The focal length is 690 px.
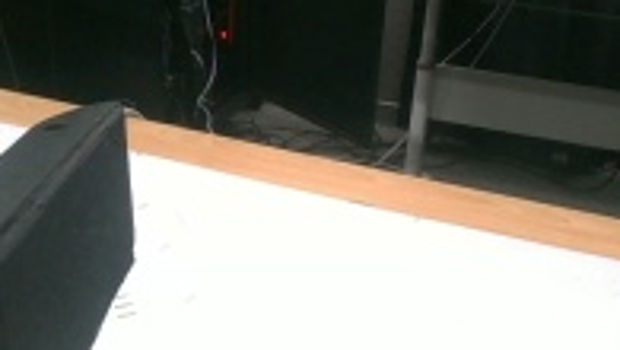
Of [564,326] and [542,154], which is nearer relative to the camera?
[564,326]

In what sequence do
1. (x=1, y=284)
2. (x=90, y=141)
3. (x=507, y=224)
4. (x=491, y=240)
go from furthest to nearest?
(x=507, y=224), (x=491, y=240), (x=90, y=141), (x=1, y=284)

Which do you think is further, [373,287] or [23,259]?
[373,287]

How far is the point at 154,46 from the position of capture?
1703 millimetres

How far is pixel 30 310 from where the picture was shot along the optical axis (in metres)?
0.066

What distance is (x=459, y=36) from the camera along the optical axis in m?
2.032

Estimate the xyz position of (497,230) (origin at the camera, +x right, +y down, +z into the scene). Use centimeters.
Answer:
(12.5, 3.6, 46.7)

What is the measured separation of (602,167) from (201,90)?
1244 millimetres

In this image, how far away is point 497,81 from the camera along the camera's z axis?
1822 millimetres

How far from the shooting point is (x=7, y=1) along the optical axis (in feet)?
5.053

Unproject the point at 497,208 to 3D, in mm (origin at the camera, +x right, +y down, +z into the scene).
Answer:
(134, 23, 497)

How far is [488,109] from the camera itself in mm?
1849

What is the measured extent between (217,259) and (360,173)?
0.592ft

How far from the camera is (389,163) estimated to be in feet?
6.838

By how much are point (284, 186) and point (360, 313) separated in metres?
0.169

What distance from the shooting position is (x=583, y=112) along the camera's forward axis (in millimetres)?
1776

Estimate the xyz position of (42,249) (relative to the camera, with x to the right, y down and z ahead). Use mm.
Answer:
(-26, 7, 69)

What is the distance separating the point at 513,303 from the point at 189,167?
231mm

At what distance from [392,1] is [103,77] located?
0.880 meters

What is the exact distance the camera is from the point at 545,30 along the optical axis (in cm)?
195.9

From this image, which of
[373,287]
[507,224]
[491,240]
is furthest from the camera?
[507,224]

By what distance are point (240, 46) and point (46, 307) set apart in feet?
7.457

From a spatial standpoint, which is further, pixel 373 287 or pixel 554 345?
pixel 373 287
